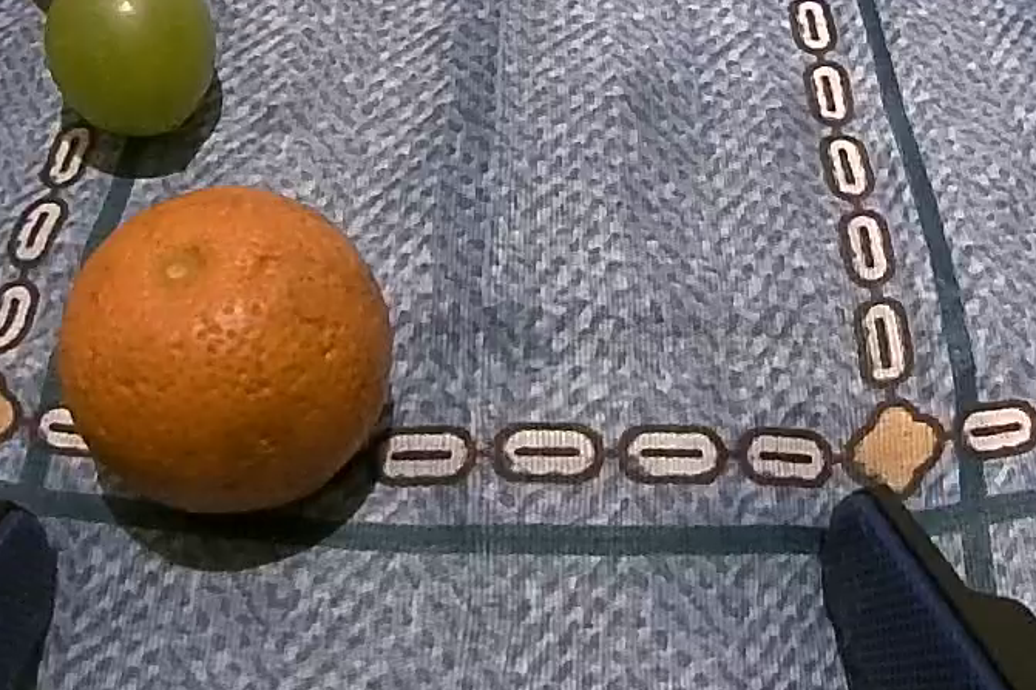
(1) Ignoring how they appear in the image, which is smaller: the green tomato seen at (132, 27) or the orange seen at (226, 334)?
(1) the green tomato
(2) the orange
Solution: 1
(2) is the orange seen at (226, 334) down or up from the green tomato seen at (132, 27) in the frame
(1) down
(2) up
Solution: 1
(3) Horizontally speaking, does the green tomato seen at (132, 27) need to move left or right to be in the middle of the image?
(1) right
(2) left
Solution: 1
(4) Should the orange seen at (226, 334) go left or right if it is to be horizontally centred in this photo?
(1) right
(2) left
Solution: 1
